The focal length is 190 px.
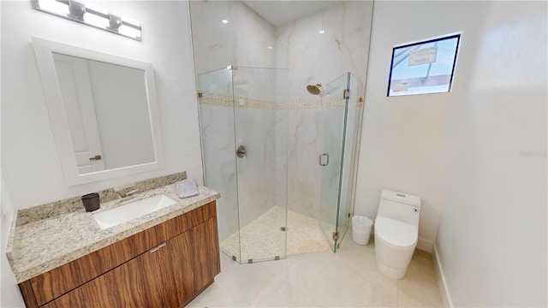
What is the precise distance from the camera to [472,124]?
4.67 ft

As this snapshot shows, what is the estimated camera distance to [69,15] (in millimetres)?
1113

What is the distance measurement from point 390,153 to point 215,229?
198 cm

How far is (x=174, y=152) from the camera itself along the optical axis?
172 cm

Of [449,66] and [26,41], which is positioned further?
[449,66]

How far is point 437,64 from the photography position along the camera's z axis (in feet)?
6.09

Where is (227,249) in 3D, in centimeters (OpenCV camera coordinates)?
(-53, 109, 214)

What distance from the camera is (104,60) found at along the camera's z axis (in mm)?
1264

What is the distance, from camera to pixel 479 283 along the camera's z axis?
107cm

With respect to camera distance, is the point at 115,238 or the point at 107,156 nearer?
the point at 115,238

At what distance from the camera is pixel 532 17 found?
3.06ft

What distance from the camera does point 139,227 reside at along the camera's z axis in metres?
1.06

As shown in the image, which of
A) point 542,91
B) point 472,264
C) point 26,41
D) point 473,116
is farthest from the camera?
point 473,116

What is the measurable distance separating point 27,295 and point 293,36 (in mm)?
3073

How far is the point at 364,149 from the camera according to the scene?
7.43ft

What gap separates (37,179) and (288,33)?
2803 mm

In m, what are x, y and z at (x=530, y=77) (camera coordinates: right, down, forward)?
(1.21, -0.36, 0.89)

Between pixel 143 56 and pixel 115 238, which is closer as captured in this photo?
pixel 115 238

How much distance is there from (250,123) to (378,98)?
1509 millimetres

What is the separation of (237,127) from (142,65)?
3.39 ft

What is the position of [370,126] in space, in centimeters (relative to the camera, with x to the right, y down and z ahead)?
(112, -32, 218)

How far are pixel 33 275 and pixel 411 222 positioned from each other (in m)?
2.67

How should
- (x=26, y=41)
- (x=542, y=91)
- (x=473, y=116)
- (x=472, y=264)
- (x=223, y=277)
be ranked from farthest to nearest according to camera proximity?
(x=223, y=277)
(x=473, y=116)
(x=472, y=264)
(x=26, y=41)
(x=542, y=91)
